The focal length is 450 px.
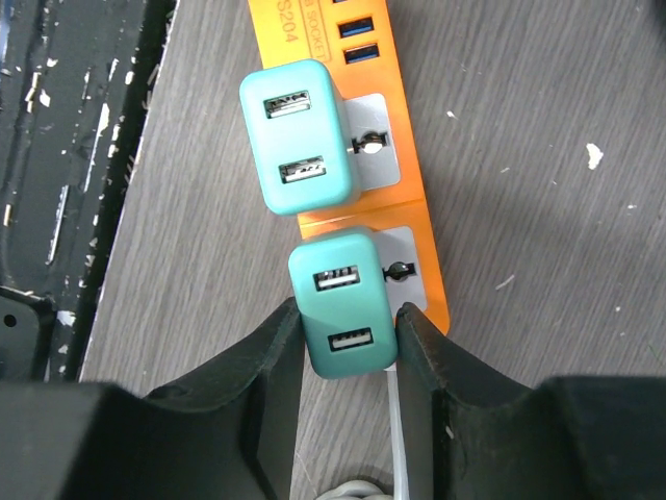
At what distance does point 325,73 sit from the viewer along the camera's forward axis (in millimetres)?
122

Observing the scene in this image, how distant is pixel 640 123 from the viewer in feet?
0.590

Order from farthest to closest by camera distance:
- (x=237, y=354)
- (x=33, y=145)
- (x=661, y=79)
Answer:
(x=33, y=145) → (x=661, y=79) → (x=237, y=354)

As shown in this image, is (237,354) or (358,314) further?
(358,314)

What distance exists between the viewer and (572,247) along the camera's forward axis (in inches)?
7.45

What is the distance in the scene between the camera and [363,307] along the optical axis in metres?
0.128

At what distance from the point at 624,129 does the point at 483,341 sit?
10.8 centimetres

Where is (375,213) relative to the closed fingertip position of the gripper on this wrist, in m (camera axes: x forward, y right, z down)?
(0.016, 0.010, -0.033)

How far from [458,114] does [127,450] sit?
181mm

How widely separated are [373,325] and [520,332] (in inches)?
3.98

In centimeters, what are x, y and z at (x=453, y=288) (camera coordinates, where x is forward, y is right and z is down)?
(19.8, 5.4, 1.7)

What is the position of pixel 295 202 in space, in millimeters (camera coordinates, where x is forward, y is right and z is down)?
(125, -10, -13)

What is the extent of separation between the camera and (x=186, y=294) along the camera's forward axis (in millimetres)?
215

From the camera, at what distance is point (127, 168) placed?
21.4cm

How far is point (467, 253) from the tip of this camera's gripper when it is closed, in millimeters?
74

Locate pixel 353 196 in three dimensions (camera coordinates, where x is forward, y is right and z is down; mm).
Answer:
(134, 6, -16)

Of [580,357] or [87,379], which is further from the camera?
[87,379]

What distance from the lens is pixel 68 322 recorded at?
0.223 m

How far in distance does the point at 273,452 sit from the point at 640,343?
0.178 m

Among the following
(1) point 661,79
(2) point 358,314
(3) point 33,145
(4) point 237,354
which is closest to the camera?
(4) point 237,354

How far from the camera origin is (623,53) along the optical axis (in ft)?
0.583

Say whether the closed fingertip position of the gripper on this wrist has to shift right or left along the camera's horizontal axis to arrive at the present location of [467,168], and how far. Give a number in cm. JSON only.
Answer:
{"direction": "right", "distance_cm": 5.3}

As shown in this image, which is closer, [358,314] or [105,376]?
[358,314]

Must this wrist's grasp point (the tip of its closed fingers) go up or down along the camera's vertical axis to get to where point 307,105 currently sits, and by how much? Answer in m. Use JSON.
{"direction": "up", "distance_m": 0.059}

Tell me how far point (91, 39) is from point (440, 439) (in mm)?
221

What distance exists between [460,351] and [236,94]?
0.507 feet

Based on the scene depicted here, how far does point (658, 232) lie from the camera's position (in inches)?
7.24
